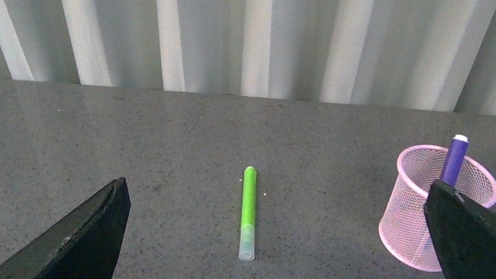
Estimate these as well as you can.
How far is it, along the gripper's heading, from the fingertips to the purple pen located at 458,144? (in centimeters) Round it. about 23 centimeters
What lateral offset do the fingertips have to make up to be aligned with the purple pen located at 458,144? (in centimeters) Round it. 21 centimeters right
